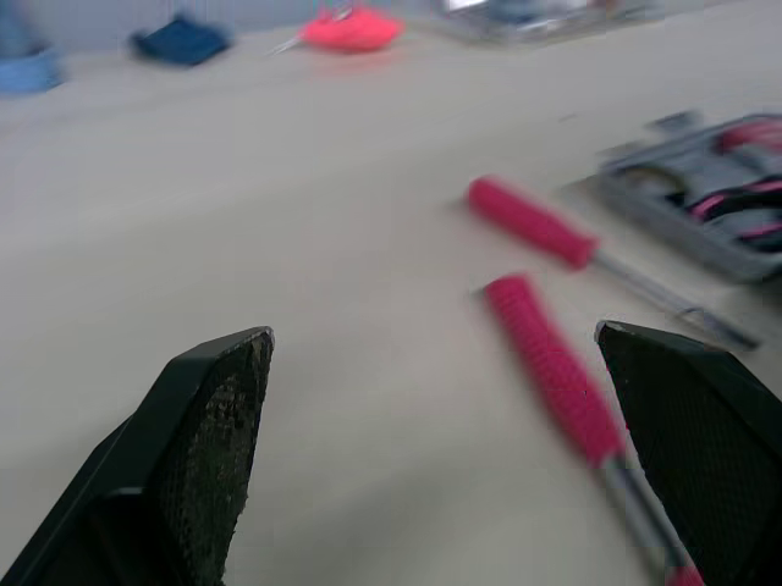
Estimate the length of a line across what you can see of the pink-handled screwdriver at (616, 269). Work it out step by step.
Physical size ≈ 16.7 cm
Endpoints: (470, 185), (753, 348)
Apparent size = √((753 − 470)² + (348 − 185)²) = 327 px
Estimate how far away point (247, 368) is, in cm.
8.7
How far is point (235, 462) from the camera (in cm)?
7.8
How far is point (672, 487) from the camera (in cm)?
7.7
